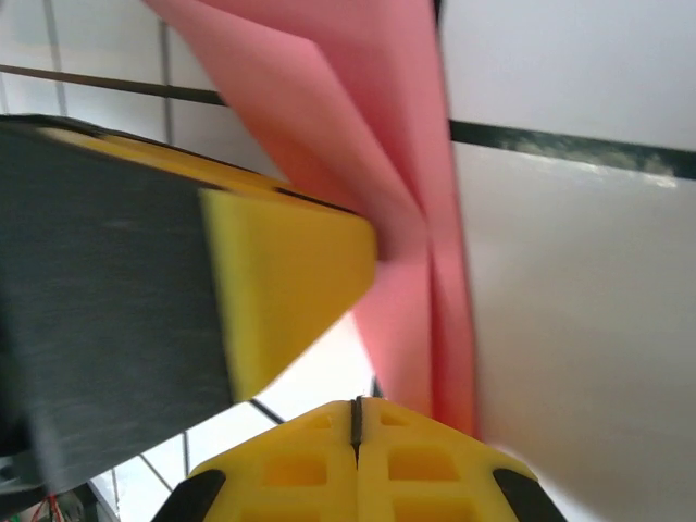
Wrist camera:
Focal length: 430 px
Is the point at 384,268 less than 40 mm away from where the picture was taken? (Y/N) N
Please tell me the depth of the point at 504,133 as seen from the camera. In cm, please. Somewhere near 7.8 cm.
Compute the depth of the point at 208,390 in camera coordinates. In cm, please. I'd estimate 7.0 cm.
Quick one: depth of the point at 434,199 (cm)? It's roughly 8.9 cm from the lens.
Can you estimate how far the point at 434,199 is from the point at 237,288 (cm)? Roughly 4.5 cm in a straight line.
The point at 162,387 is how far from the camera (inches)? I'd estimate 2.7 in.
